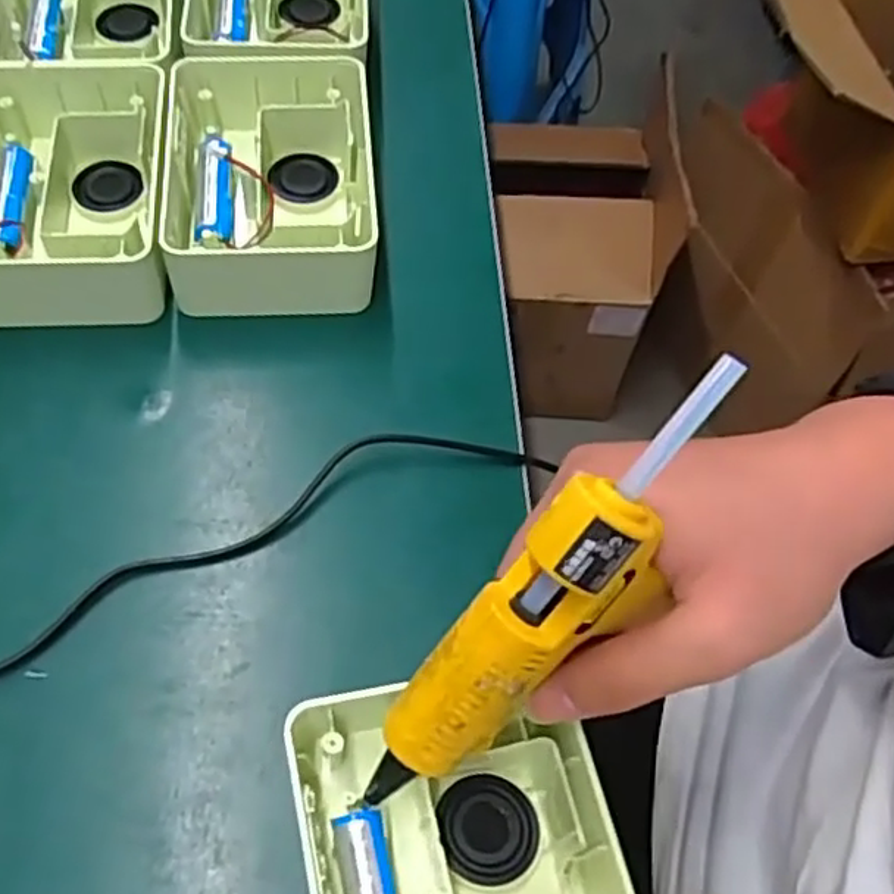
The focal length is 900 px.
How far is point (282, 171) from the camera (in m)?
0.45
